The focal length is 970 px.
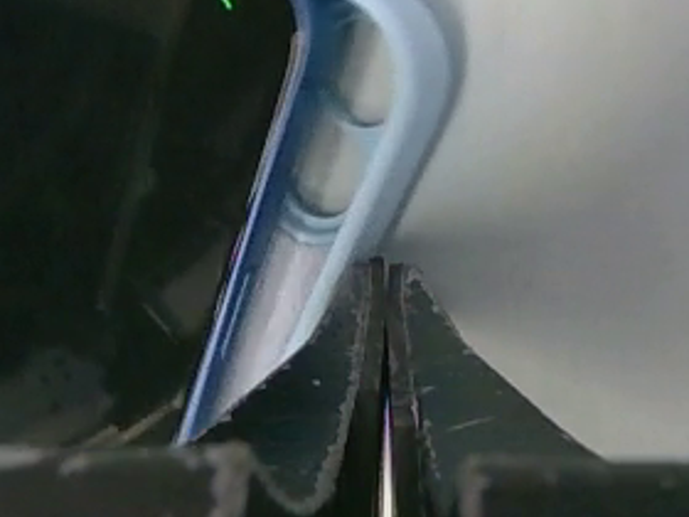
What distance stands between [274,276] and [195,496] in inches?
5.03

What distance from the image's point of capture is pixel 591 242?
0.434ft

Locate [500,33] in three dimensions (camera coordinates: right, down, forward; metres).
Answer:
(0.022, -0.032, 0.132)

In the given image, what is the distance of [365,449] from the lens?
0.280ft

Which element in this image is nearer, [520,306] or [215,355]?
[520,306]

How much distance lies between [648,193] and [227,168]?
67mm

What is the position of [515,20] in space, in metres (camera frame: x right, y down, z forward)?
(0.024, -0.033, 0.131)

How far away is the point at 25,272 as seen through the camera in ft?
0.623

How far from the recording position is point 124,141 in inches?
6.64

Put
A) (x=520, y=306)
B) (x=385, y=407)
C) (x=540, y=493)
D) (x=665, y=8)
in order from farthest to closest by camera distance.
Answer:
(x=520, y=306) > (x=665, y=8) > (x=385, y=407) > (x=540, y=493)

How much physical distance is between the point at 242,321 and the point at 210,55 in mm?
45

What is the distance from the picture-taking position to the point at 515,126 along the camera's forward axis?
135mm

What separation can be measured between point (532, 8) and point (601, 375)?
0.052 metres

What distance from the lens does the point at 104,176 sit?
0.173 m

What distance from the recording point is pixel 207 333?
0.551 ft

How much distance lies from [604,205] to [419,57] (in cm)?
3.3

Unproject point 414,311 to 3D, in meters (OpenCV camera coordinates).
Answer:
(0.009, 0.007, 0.123)

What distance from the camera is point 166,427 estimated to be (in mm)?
178

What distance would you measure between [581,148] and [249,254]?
59 mm

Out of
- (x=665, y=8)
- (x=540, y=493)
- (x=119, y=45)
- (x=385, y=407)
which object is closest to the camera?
(x=540, y=493)

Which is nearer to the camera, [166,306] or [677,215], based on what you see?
[677,215]

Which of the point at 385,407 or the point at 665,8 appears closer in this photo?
the point at 385,407

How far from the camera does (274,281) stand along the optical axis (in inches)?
6.42
